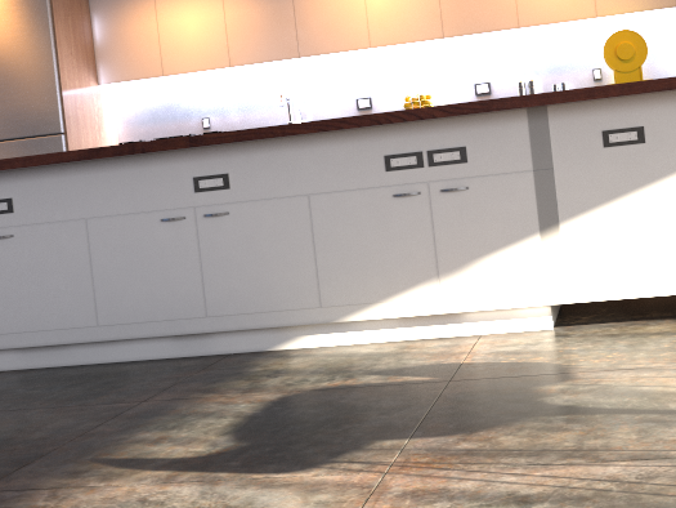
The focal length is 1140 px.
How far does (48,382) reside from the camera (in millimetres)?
4810

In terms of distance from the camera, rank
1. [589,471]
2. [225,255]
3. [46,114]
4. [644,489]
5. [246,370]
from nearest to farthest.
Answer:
[644,489] < [589,471] < [246,370] < [225,255] < [46,114]

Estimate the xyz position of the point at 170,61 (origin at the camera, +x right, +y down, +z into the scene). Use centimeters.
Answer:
(-114, -131, 774)

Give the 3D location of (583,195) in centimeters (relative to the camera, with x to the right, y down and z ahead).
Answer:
(99, -24, 458)

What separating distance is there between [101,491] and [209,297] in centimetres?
214

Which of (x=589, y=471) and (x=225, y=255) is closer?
(x=589, y=471)

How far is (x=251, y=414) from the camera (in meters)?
3.65

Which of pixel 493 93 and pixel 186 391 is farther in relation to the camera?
pixel 493 93

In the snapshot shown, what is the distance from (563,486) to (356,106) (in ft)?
17.9

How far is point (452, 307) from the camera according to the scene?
474 cm

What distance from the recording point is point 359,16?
7406 millimetres

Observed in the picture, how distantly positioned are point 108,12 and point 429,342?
4173 mm

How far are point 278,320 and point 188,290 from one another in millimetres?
426

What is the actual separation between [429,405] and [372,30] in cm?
436

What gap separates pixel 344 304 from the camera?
191 inches

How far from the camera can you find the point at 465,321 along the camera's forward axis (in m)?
4.79

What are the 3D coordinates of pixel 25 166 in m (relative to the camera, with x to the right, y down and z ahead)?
(-1.38, -0.38, 5.01)

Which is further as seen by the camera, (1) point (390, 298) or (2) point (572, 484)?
(1) point (390, 298)

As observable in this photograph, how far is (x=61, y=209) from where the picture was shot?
5.12m

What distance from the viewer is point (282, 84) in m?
7.81

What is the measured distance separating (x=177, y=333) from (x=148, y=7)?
3.43 metres

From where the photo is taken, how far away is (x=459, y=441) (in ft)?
9.81

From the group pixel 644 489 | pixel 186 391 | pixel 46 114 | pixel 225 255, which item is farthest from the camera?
pixel 46 114
